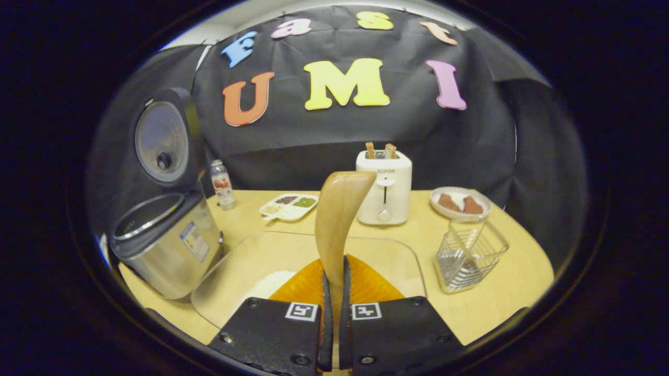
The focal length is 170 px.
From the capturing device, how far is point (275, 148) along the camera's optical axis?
66.4cm

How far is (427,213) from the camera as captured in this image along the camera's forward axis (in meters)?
0.42

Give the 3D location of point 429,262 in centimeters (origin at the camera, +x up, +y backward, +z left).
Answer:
(-14.7, -24.4, -17.0)

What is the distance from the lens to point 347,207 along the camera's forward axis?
3.50 inches

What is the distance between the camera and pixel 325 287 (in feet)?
0.29

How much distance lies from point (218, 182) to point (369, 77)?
739mm

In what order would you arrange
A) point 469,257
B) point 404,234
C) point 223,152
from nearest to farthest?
point 469,257 → point 404,234 → point 223,152

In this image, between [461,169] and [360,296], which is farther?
[461,169]

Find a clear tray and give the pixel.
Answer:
(245,272)

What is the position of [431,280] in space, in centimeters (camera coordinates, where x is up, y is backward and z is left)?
(-16.4, -20.3, -15.7)

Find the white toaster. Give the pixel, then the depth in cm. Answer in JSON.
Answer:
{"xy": [384, 193], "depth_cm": 34.2}

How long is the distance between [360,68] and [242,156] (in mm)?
699

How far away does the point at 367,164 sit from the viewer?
0.34 metres

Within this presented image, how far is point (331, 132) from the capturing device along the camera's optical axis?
2.091 feet

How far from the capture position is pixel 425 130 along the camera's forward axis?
577 millimetres

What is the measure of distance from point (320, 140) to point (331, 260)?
625 mm

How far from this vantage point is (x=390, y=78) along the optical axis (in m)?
0.52

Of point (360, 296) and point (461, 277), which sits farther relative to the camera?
point (461, 277)

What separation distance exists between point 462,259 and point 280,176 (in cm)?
71.5

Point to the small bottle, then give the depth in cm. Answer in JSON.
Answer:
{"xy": [222, 184], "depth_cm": 46.3}
